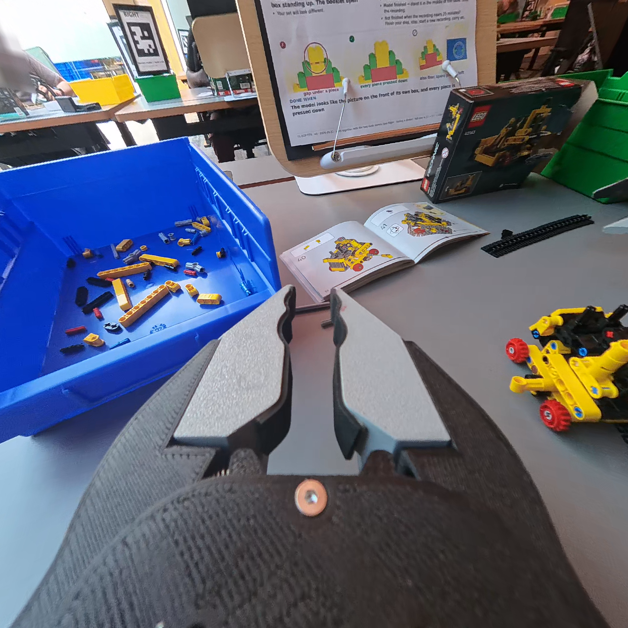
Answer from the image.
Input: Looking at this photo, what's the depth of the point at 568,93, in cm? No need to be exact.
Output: Somewhere near 31 cm.
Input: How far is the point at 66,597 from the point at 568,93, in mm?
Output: Straight line: 520 mm.
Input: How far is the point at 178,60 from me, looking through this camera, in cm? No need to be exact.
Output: Roughly 420 cm.
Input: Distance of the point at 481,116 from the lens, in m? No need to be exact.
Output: It's roughly 0.30 m from the lens.
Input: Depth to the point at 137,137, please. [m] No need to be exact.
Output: Somewhere near 2.63 m.
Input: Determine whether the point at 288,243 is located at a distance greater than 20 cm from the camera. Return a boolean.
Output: true
